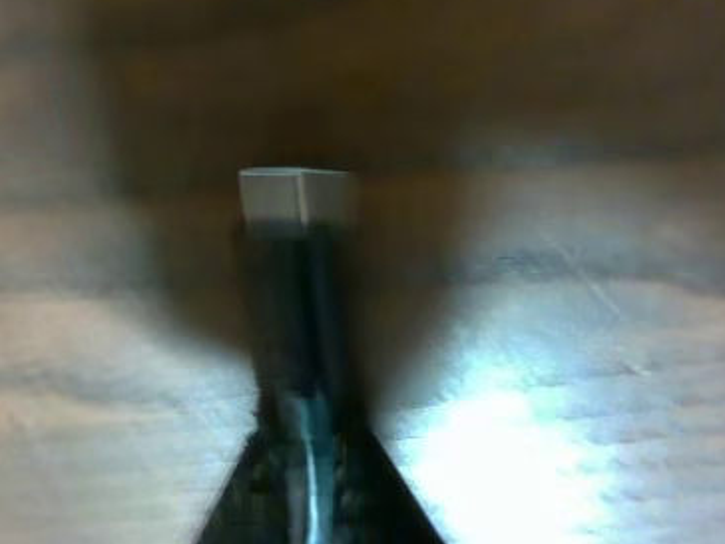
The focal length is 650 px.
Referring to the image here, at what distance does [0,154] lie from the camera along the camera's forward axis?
7.5cm

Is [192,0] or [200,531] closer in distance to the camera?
[192,0]

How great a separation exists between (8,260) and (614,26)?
0.078 metres

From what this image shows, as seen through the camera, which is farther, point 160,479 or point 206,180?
point 160,479

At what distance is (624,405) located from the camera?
3.58 inches

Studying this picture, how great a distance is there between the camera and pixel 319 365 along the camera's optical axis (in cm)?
8.7

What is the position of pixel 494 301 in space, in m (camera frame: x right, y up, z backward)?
(0.016, -0.004, -0.084)

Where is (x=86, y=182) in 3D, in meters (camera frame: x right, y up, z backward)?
(-0.034, 0.011, -0.077)

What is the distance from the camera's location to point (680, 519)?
0.101 meters

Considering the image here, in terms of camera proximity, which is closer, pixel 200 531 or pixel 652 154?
pixel 652 154

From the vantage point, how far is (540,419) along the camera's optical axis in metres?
0.093

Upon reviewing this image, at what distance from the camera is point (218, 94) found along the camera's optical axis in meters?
0.071

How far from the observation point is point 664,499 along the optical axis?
0.099m

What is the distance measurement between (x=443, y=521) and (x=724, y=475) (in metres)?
0.040

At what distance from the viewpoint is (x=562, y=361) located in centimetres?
8.8

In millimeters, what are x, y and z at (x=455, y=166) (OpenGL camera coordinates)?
(10, 12, -75)

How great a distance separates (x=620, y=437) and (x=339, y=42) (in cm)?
6.6

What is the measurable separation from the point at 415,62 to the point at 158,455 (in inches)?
2.77

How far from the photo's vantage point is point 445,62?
0.227 feet

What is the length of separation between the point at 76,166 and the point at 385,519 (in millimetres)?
54

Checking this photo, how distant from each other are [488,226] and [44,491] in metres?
0.085
